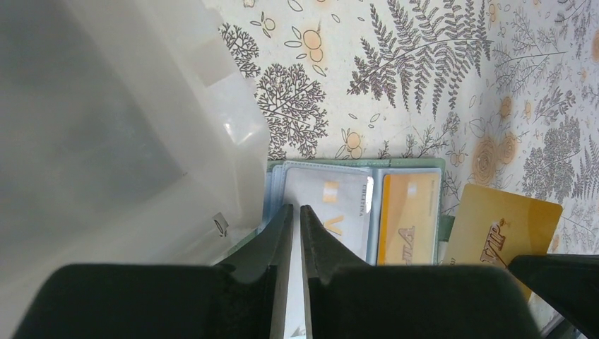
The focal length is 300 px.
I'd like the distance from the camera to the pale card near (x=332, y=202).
16.2 centimetres
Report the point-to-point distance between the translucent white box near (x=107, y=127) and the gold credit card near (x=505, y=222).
22.4 centimetres
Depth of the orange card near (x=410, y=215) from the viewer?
19.8 centimetres
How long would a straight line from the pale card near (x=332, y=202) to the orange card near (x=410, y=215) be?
6.7 centimetres
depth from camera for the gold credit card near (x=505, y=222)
19.3 centimetres
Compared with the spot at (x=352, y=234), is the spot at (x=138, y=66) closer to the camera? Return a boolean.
true
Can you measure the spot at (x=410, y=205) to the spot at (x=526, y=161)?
19.4 centimetres
